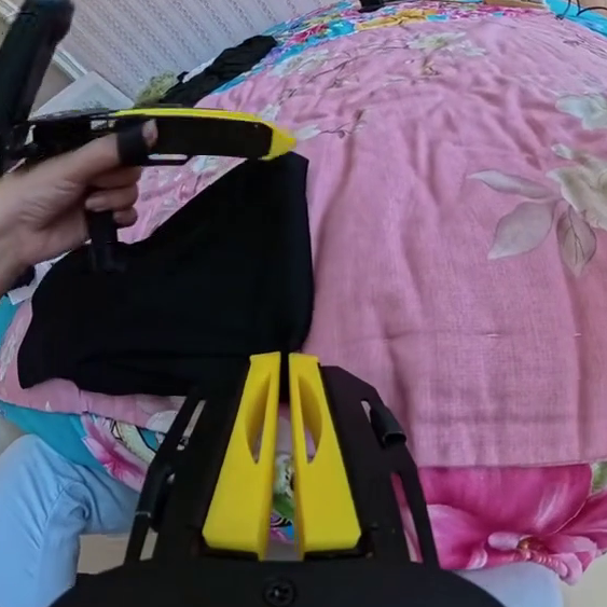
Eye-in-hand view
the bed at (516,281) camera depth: 154 millimeters
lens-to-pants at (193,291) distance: 261 millimeters
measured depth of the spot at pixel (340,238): 228 millimeters
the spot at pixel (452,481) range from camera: 131 millimeters
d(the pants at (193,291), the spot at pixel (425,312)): 193 millimeters
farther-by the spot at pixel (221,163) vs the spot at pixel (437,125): 170 millimeters
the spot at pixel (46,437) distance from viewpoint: 386 millimeters
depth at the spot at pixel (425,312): 170 millimeters
